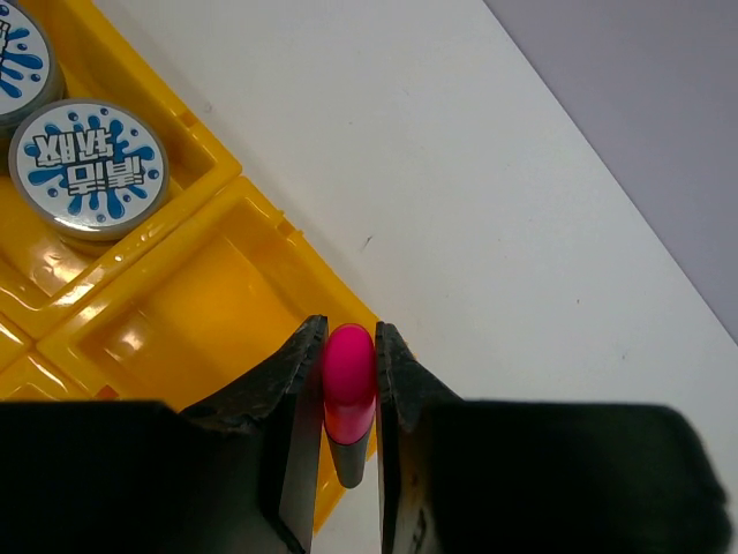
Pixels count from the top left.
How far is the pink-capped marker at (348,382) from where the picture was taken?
roughly 11.4 cm
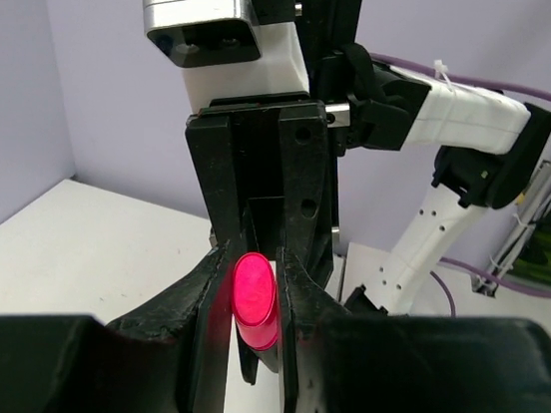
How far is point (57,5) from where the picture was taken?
roughly 75.7 cm
